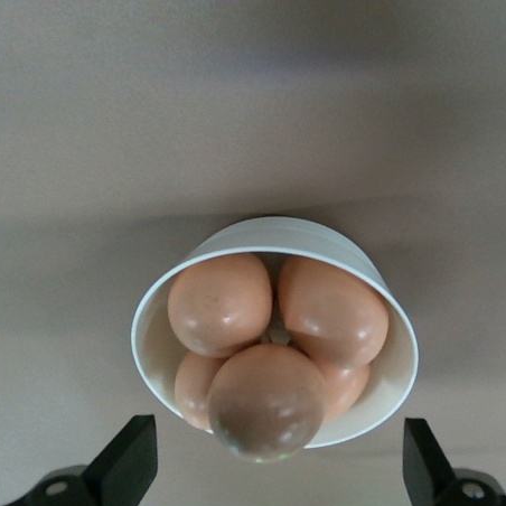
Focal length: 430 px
Prompt: How far is the egg at pixel (222,296) from my fingertips?
Response: 5.5 cm

